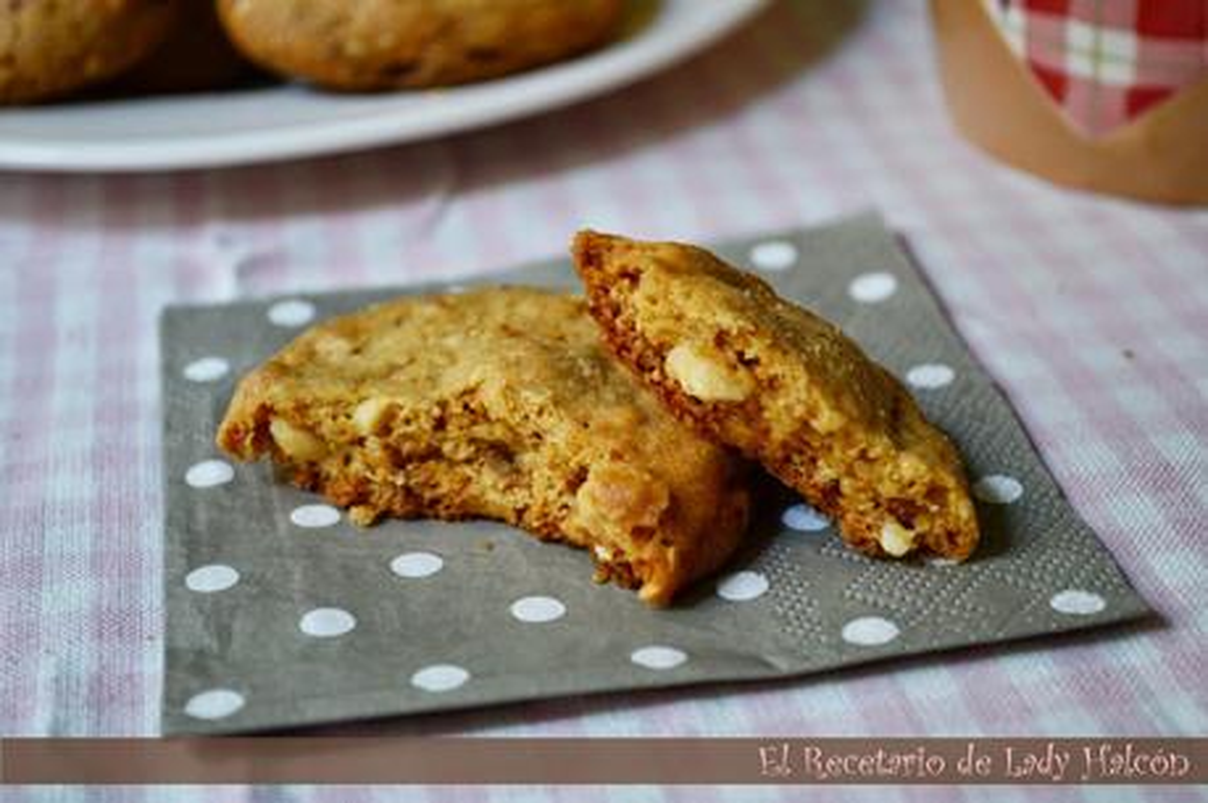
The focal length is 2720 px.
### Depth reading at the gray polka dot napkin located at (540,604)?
39 cm

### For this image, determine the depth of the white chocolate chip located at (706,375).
39 cm

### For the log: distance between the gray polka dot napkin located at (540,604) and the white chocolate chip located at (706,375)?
4 cm

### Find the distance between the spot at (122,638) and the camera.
39 cm

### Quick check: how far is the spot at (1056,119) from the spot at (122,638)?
21 cm

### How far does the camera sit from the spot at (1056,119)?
51 cm

